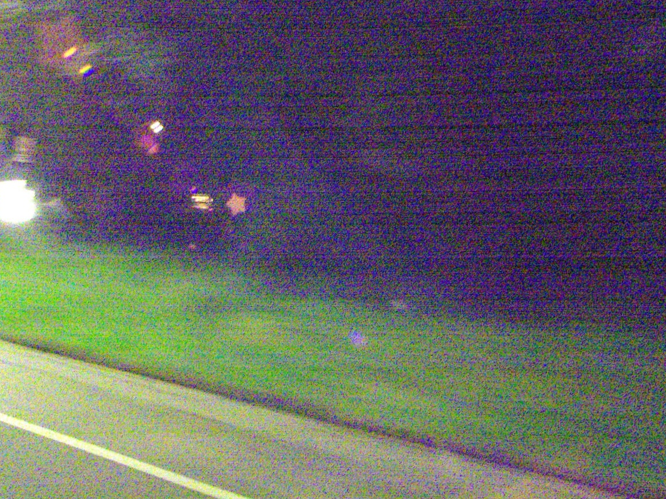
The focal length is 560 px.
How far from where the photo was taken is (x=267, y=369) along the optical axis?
5.73 meters

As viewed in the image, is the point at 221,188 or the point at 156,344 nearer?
the point at 156,344

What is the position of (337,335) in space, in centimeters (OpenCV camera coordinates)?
(4, 98, 664)

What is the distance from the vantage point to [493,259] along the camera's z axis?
13703 mm

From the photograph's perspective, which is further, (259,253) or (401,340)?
(259,253)

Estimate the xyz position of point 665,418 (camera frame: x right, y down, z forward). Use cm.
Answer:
(278, 138, 500)

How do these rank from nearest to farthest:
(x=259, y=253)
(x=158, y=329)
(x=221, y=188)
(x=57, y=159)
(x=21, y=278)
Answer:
(x=158, y=329) < (x=21, y=278) < (x=259, y=253) < (x=57, y=159) < (x=221, y=188)

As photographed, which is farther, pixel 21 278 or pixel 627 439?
pixel 21 278

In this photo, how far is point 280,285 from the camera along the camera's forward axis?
8356 mm

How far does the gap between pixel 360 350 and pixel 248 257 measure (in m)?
6.65

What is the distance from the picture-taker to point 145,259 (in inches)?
375

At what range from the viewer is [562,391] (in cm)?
534

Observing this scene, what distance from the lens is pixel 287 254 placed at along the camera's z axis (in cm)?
1206

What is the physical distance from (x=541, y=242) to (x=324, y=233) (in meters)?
5.60

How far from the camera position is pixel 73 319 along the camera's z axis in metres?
6.96

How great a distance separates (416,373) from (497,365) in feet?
2.84

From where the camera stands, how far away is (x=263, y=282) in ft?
32.1

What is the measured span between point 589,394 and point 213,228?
1437cm

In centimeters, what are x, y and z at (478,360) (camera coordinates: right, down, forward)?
(151, 112, 604)

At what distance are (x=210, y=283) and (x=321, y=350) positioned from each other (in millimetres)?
2623

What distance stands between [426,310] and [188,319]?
10.6 ft

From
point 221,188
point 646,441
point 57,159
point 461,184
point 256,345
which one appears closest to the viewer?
point 646,441

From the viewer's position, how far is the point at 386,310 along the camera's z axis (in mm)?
8100
